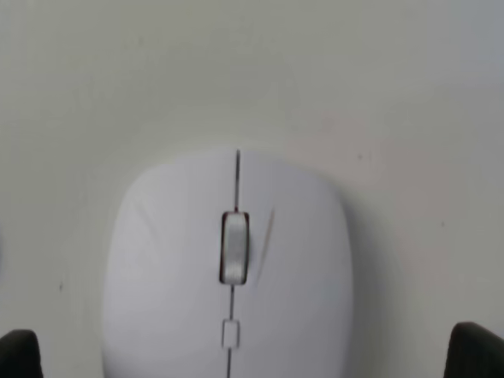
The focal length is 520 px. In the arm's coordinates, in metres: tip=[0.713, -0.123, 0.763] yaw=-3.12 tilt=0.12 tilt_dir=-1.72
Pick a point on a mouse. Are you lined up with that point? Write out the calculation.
Mouse: at (228, 283)
Spot straight below the gripper: (242, 335)
Offset right in the image: about -0.004 m
Offset up in the image: about 0.013 m
Image right, in the arm's axes = (cos(yaw), sin(yaw)) = (cos(-3.12), sin(-3.12)) = (-1.000, -0.022)
Image up, in the arm's axes = (-sin(yaw), cos(yaw)) = (0.022, -1.000)
Move = offset right * image right + offset up * image up = -0.004 * (-1.000, -0.022) + 0.013 * (0.022, -1.000) = (0.004, -0.013) m
Target = tip + move = (0.713, -0.123) + (0.004, -0.013) = (0.717, -0.136) m
Distance to move = sqrt(0.004^2 + (-0.013)^2) = 0.014 m
Lined up (within 0.02 m)? 0.014 < 0.02, so yes
